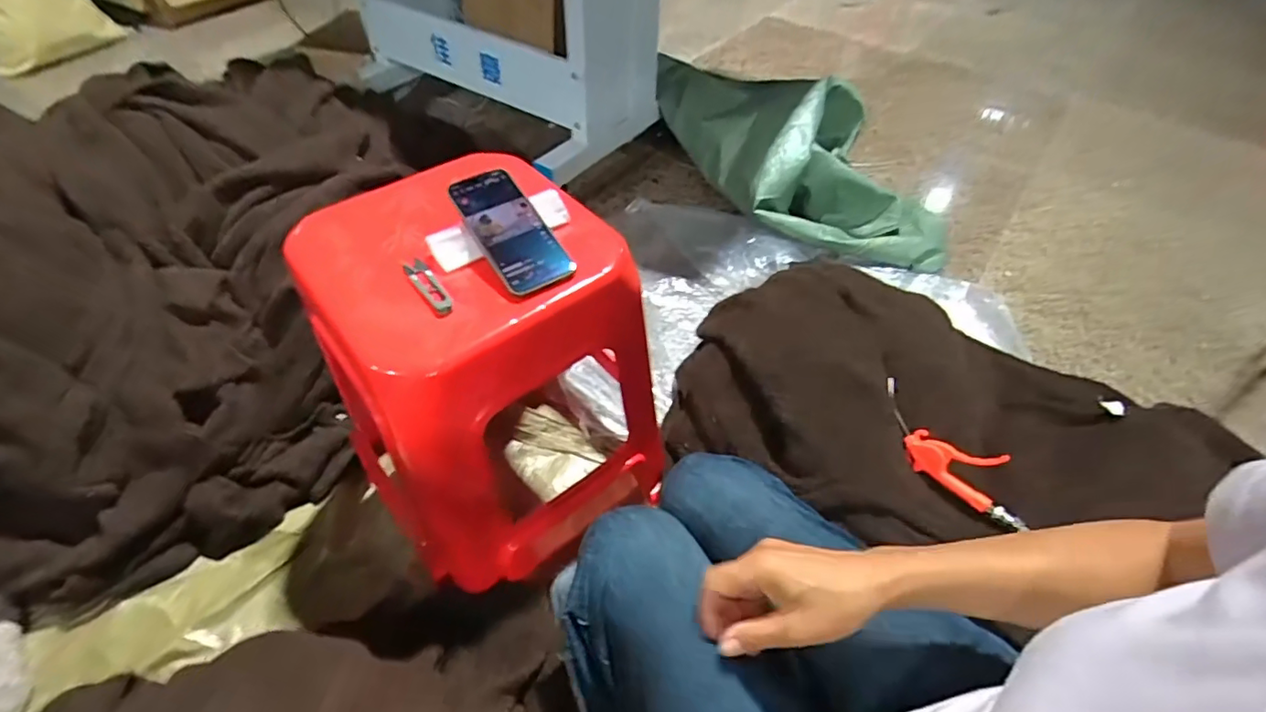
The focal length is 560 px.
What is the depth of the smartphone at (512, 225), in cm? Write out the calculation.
Edges: (474, 176), (548, 286)
Real size across the view ≈ 14.0 cm
Size in the image = √((548 − 474)² + (286 − 176)²) = 133 px
Distance = focal length × real size ÷ size in the image = 560 × 14.0 ÷ 133 = 58.9 cm
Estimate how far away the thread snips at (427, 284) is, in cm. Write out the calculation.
Edges: (411, 262), (448, 314)
Real size across the view ≈ 6.5 cm
Size in the image = √((448 − 411)² + (314 − 262)²) = 64 px
Distance = focal length × real size ÷ size in the image = 560 × 6.5 ÷ 64 = 56.9 cm
